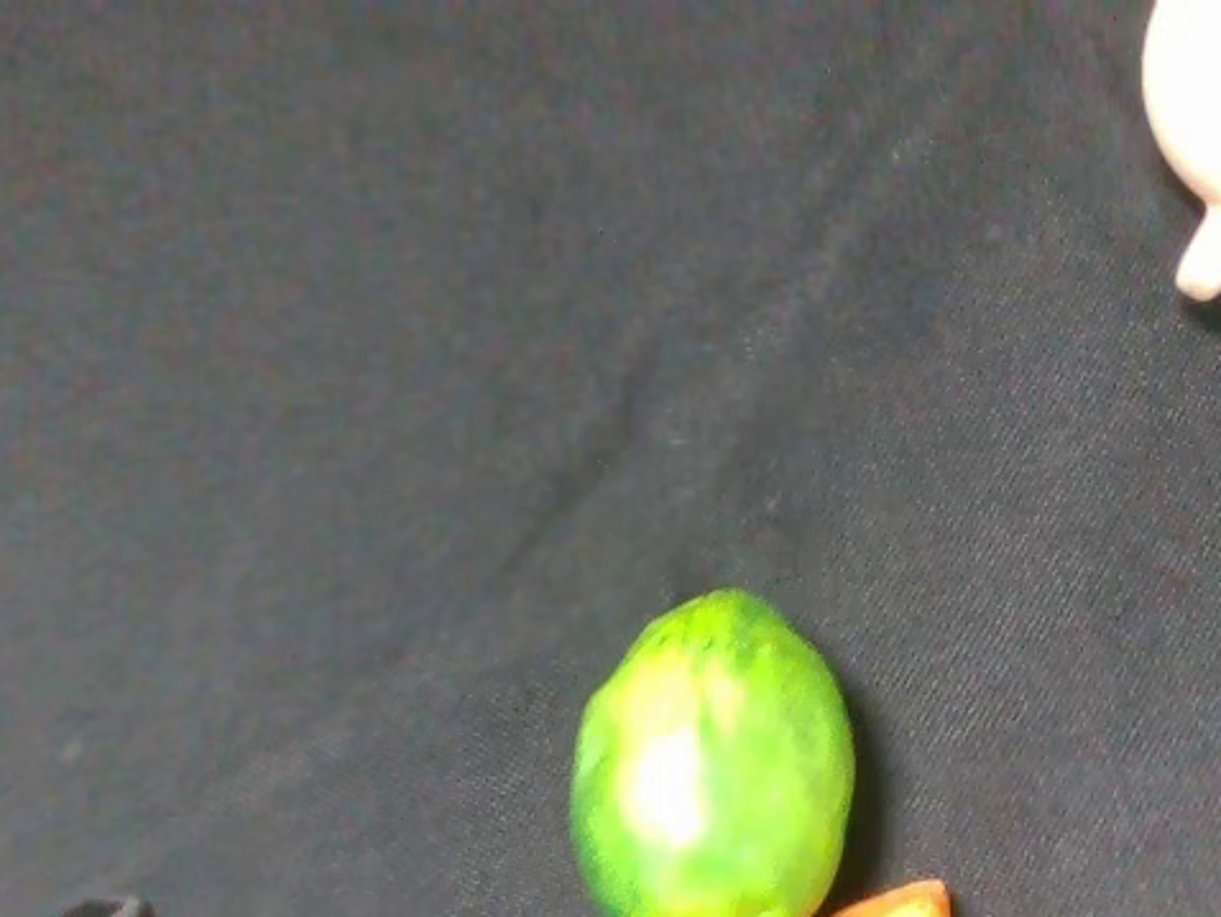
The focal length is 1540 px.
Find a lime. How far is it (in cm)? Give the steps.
Position in the image: (713, 785)
Opposite edges: (596, 689), (833, 875)
Size in the image = sqrt((833 - 596)**2 + (875 - 689)**2) = 301 px
Actual size ~ 6.8 cm
Depth = focal length * actual size / size in the image = 1540 * 6.8 / 301 = 34.8 cm
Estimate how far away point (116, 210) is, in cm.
42.9
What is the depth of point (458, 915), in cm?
38.9
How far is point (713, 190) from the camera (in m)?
0.43
